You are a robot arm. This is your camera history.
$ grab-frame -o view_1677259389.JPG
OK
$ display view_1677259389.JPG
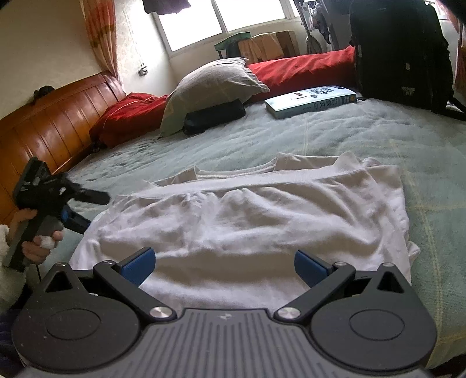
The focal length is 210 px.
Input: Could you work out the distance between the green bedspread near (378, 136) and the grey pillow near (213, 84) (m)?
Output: 0.61 meters
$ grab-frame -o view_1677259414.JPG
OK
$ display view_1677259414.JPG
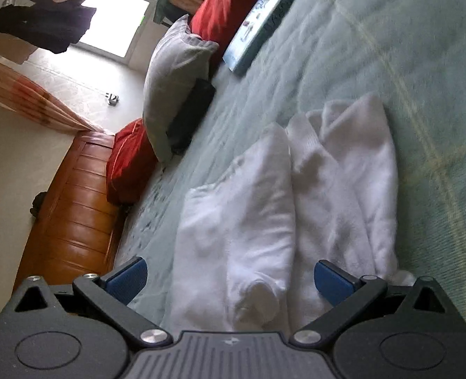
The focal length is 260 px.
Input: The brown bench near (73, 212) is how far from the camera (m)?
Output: 1.36 meters
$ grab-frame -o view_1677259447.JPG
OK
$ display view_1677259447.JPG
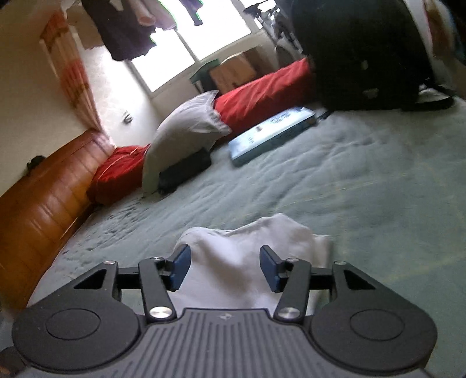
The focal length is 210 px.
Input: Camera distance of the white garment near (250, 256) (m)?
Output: 0.23 meters
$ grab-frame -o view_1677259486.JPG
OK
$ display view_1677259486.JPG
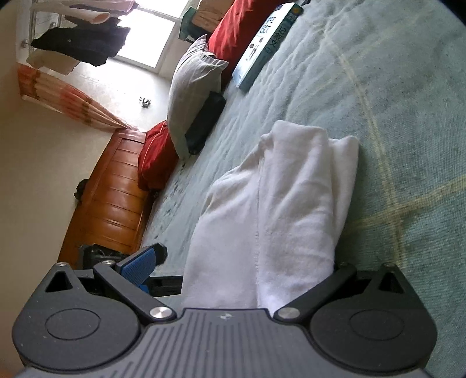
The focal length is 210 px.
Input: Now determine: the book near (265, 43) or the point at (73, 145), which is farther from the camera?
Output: The point at (73, 145)
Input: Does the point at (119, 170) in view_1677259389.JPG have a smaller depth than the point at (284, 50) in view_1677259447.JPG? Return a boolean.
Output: True
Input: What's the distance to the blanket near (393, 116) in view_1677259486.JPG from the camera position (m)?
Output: 0.11 meters
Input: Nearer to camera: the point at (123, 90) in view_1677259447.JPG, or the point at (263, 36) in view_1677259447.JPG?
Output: The point at (263, 36) in view_1677259447.JPG
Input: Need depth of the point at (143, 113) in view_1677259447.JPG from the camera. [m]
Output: 2.40 meters
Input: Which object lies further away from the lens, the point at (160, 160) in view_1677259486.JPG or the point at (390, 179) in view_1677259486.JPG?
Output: The point at (160, 160) in view_1677259486.JPG
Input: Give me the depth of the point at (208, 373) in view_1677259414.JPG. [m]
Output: 0.04 meters
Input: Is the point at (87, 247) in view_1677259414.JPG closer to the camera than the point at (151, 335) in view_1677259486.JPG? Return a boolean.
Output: False
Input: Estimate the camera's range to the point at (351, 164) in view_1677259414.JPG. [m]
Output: 0.16 meters
